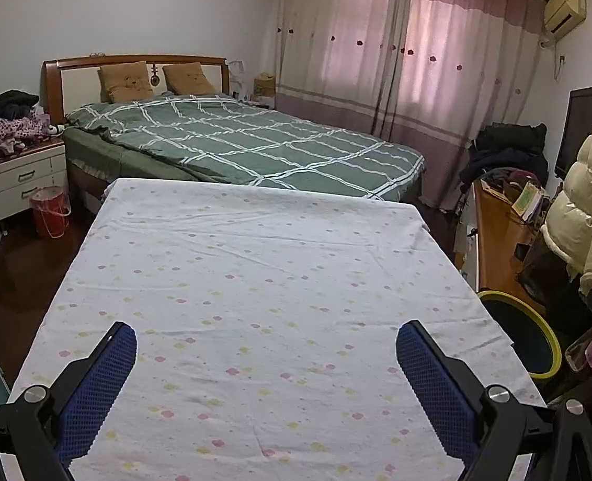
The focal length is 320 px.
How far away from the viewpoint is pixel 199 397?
0.253 m

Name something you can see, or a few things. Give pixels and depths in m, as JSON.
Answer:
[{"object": "table", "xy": [265, 260], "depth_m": 0.454}]

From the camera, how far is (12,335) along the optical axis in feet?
3.022

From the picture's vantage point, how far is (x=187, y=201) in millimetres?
546

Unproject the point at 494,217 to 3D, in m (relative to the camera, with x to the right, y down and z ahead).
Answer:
(1.051, -0.118, 1.459)

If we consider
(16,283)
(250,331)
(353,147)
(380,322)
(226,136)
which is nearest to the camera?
(250,331)

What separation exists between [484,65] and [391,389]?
10.693ft

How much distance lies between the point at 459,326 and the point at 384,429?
21.6 cm

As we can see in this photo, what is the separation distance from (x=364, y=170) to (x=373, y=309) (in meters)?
1.293

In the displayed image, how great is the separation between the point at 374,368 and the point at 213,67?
10.761 ft

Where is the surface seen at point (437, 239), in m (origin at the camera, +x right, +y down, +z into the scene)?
(1.181, -0.009, 2.506)

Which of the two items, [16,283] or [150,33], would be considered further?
[150,33]

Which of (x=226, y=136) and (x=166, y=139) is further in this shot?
(x=226, y=136)

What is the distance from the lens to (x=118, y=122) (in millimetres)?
1705

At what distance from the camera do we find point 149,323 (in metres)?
0.311

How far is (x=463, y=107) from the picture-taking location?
2.632 metres

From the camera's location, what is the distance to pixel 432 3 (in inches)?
92.64

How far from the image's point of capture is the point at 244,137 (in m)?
1.817
